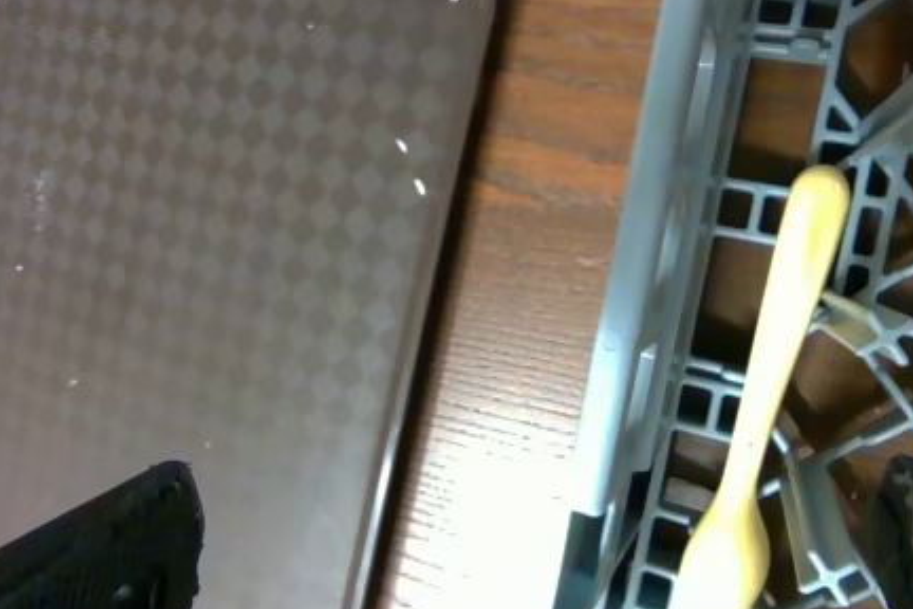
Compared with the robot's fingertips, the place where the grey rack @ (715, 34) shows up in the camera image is higher.
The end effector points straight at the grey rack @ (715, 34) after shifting 4.5 cm right and 5.4 cm up.
